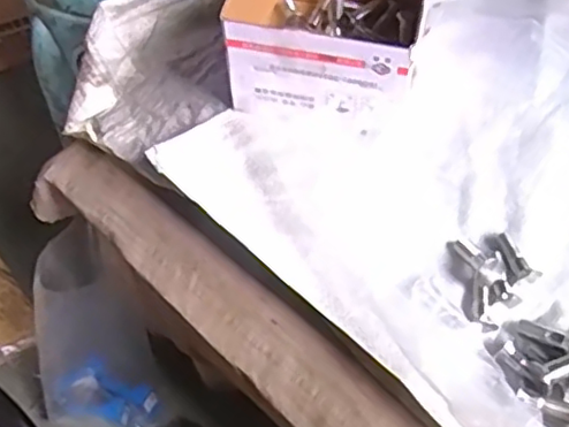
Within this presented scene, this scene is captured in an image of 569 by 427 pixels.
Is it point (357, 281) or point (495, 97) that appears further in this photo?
point (495, 97)

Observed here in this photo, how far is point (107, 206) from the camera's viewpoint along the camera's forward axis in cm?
53.3

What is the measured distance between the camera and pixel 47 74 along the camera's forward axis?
0.757m

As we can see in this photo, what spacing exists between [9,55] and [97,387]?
22.32 inches

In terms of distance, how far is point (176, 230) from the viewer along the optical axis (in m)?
0.503

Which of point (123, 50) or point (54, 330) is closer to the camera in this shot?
point (123, 50)

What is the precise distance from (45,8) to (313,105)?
1.185ft

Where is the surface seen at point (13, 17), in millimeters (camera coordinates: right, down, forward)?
(-391, -283, 1018)

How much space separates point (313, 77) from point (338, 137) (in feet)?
0.146

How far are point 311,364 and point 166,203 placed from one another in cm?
16.0

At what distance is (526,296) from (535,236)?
41 millimetres

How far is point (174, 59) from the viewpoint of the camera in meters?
0.586

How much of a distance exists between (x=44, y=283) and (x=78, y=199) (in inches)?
4.56

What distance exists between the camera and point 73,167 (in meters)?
0.554

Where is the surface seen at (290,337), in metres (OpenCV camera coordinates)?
(0.004, 0.079, 0.451)

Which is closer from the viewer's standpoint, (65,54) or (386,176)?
(386,176)

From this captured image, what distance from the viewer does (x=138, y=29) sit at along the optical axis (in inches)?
24.36

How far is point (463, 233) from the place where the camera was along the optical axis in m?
0.453

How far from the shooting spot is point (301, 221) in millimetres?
466

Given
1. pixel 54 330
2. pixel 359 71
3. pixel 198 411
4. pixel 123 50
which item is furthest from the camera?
pixel 198 411

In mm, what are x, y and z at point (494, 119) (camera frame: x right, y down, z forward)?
(147, -66, 478)

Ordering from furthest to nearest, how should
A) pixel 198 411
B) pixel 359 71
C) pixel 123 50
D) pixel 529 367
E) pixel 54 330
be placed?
pixel 198 411, pixel 54 330, pixel 123 50, pixel 359 71, pixel 529 367

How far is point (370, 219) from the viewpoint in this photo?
1.523 feet
